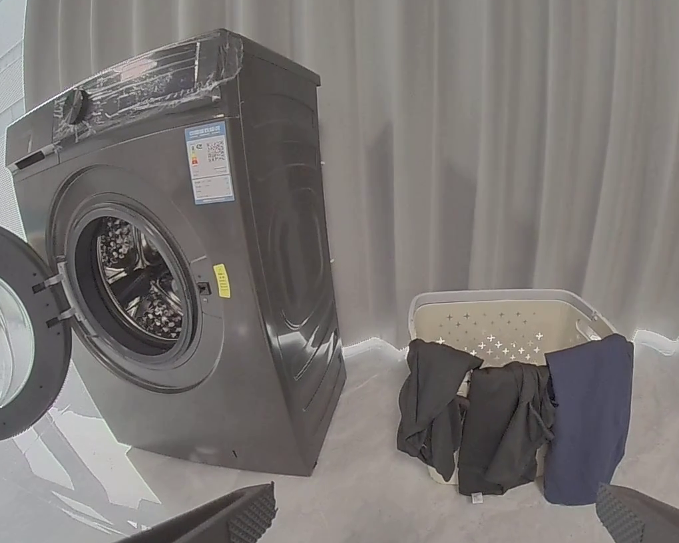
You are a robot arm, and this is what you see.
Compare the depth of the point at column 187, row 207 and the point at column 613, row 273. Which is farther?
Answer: The point at column 613, row 273
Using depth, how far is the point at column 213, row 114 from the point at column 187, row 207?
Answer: About 5.6 in
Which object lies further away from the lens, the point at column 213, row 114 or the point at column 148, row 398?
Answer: The point at column 148, row 398
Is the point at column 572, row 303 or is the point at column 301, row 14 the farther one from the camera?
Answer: The point at column 301, row 14
